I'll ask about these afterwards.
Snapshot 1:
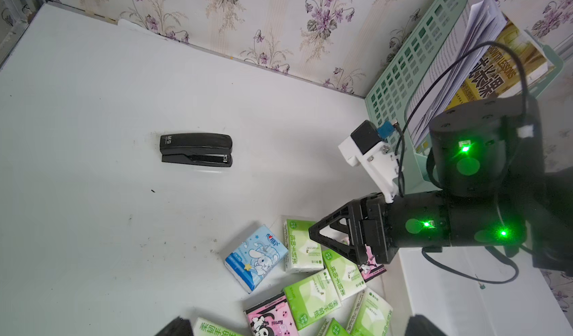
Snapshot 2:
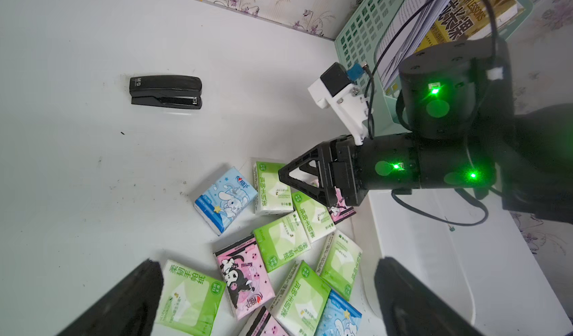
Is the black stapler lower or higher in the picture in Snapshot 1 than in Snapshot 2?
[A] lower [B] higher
A
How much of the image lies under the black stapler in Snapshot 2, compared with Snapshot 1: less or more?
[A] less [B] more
B
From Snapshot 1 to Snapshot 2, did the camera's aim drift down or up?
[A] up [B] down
B
